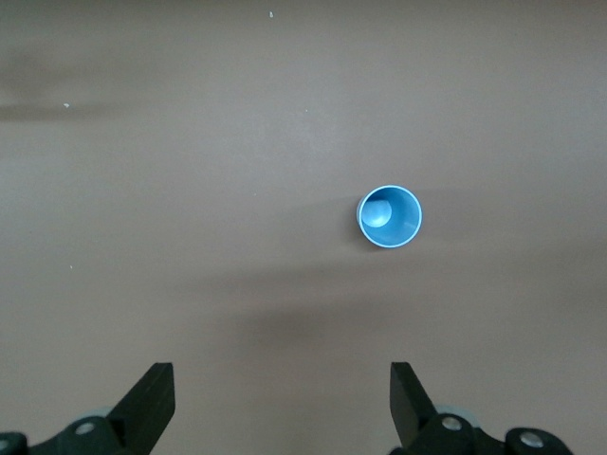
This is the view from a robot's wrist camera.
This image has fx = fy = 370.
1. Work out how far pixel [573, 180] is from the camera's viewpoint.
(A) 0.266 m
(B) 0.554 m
B
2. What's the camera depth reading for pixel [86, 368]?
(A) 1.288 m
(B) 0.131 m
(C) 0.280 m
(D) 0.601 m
D
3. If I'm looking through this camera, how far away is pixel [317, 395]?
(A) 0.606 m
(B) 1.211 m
A
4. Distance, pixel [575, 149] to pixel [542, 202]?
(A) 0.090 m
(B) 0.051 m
A
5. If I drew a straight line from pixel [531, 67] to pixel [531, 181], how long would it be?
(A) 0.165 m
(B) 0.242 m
A
